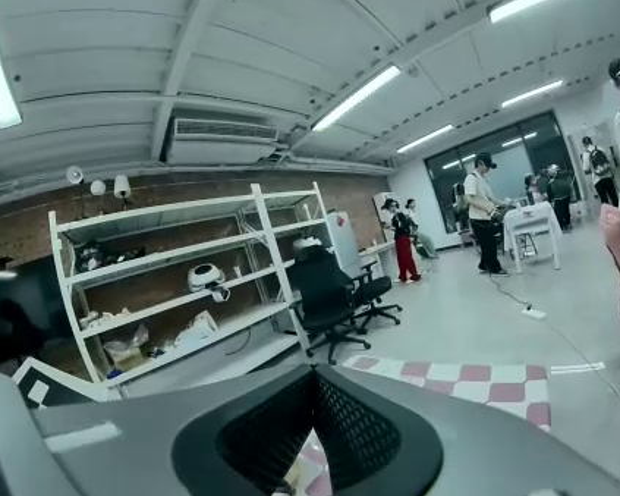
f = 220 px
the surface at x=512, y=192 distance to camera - 3876 millimeters.
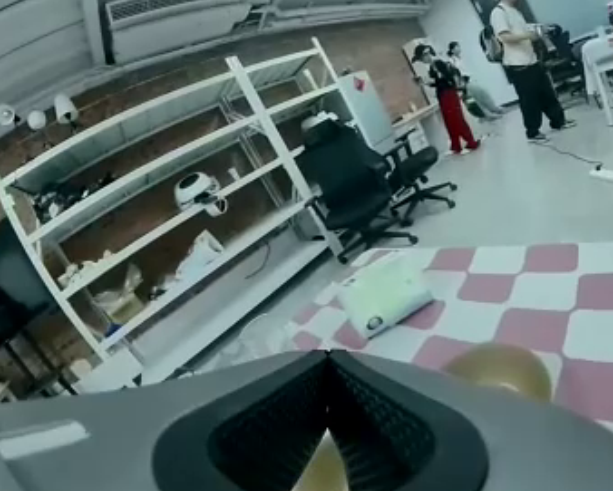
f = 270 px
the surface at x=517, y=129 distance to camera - 2742 millimeters.
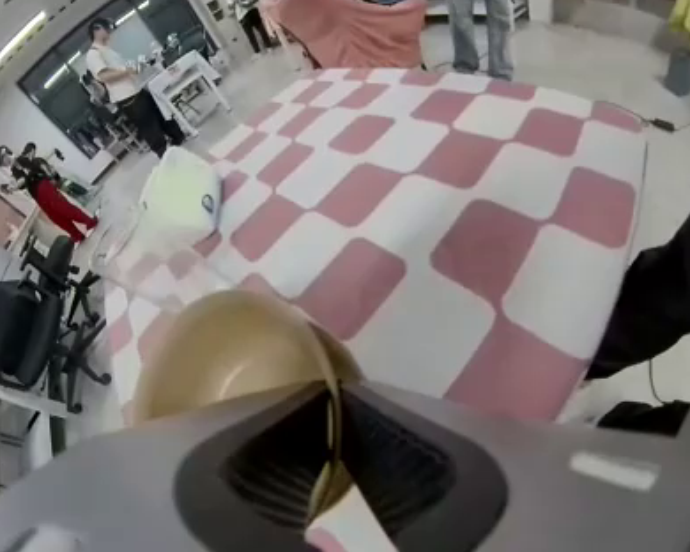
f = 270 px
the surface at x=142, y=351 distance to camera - 258 millimeters.
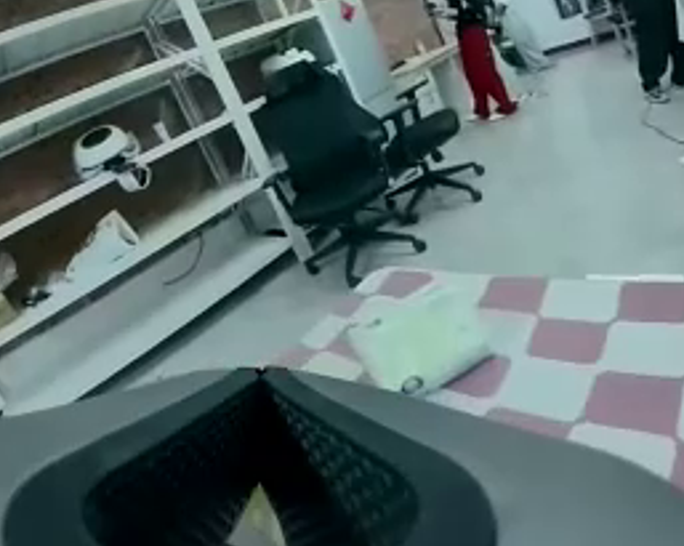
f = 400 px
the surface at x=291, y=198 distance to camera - 2168 millimeters.
